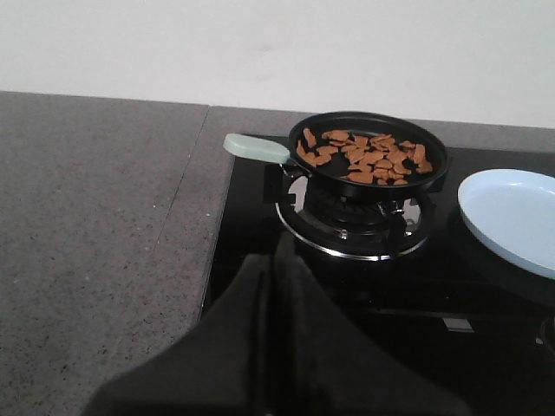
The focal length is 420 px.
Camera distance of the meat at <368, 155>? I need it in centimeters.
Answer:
45.9
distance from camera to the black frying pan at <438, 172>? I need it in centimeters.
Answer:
40.9
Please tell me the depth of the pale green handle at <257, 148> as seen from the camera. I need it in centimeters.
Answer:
37.1
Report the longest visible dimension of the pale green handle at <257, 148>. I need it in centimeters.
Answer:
6.0
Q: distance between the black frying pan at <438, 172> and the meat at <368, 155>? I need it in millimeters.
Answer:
77
